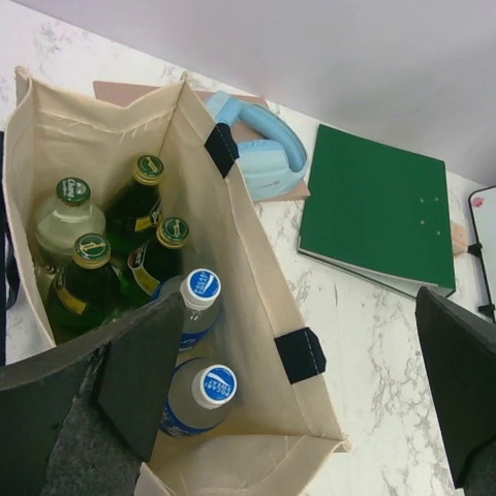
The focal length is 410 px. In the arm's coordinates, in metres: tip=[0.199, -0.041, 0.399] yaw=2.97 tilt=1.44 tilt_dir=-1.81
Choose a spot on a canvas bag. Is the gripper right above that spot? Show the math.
Canvas bag: at (281, 431)
Spot straight below the gripper: (136, 427)
Offset right in the picture ≈ 0.089 m
Offset up in the picture ≈ -0.019 m
Picture right, in the arm's axes = (cos(yaw), sin(yaw)) = (cos(2.97), sin(2.97)) = (-0.985, 0.171)
Picture up, in the arm's axes = (-sin(yaw), cos(yaw)) = (-0.171, -0.985)
Move = offset right × picture right + offset up × picture up = 0.089 × (-0.985, 0.171) + (-0.019) × (-0.171, -0.985) = (-0.084, 0.034) m
Target = tip + move = (0.199, -0.041) + (-0.084, 0.034) = (0.115, -0.007) m
Length of the move = √((-0.084)² + 0.034²) = 0.091 m
Lined up (within 0.02 m)? 0.091 ≥ 0.02, so no
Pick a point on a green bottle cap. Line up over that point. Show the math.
Green bottle cap: at (91, 247)
Spot straight below the gripper: (136, 427)
Offset right in the picture ≈ -0.084 m
Offset up in the picture ≈ 0.108 m
Picture right, in the arm's axes = (cos(yaw), sin(yaw)) = (cos(2.97), sin(2.97)) = (-0.985, 0.171)
Picture up, in the arm's axes = (-sin(yaw), cos(yaw)) = (-0.171, -0.985)
Move = offset right × picture right + offset up × picture up = -0.084 × (-0.985, 0.171) + 0.108 × (-0.171, -0.985) = (0.064, -0.121) m
Target = tip + move = (0.199, -0.041) + (0.064, -0.121) = (0.263, -0.162) m
Length of the move = √(0.064² + (-0.121)²) = 0.137 m
Lined up before the move (within 0.02 m)? 0.137 ≥ 0.02, so no
